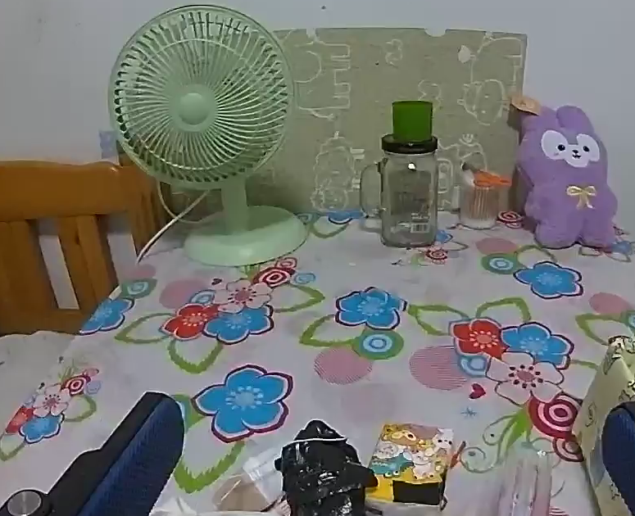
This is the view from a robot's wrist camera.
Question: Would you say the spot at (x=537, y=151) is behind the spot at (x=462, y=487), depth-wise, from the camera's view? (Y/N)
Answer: Y

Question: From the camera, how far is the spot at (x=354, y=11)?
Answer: 664 mm, roughly.

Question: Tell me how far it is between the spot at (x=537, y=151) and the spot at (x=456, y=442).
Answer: I'd say 459 mm.

